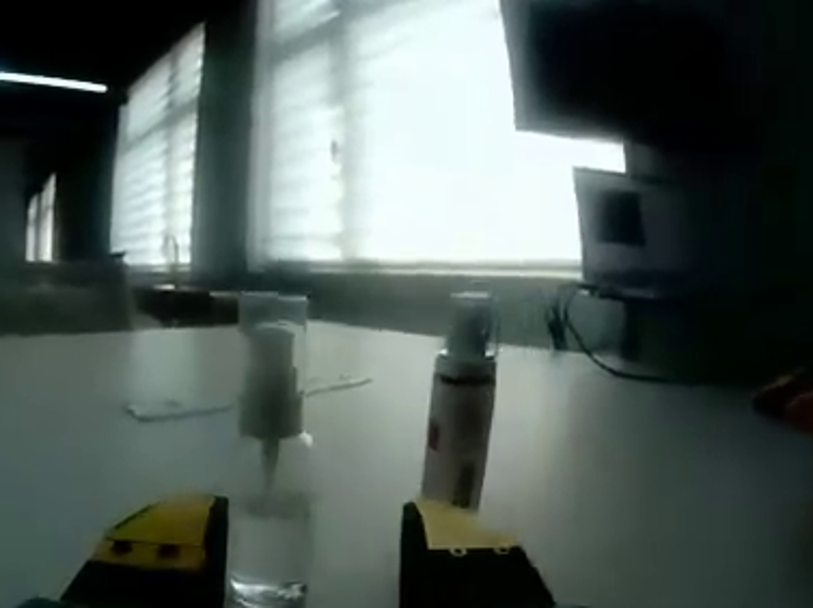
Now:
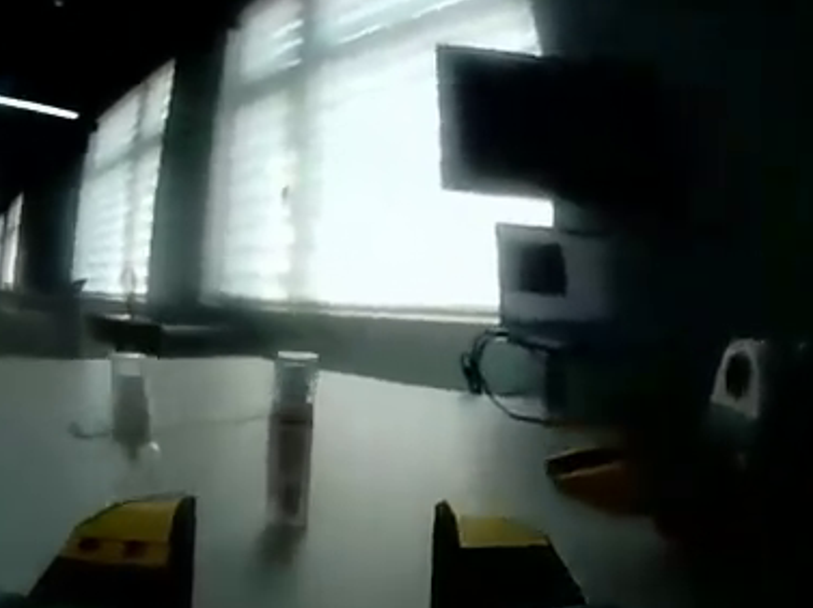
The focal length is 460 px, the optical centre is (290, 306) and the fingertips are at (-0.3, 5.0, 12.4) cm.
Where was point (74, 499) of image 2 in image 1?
[123, 482]
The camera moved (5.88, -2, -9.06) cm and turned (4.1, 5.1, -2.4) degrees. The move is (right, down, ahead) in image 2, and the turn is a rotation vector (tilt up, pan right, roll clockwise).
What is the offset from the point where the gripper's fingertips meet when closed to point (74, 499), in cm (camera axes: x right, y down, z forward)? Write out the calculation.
In image 1: (123, 482)
Lens distortion: too large to triangulate
Depth by eye ≈ 29.6 cm
Right of the camera ≈ -16.3 cm
Down from the camera ≈ 14.5 cm
Offset = (right, down, depth) - fingertips = (-16.3, 14.5, 29.6) - (-0.3, 5.0, 12.4) = (-16.0, 9.5, 17.2) cm
Between the fingers? no
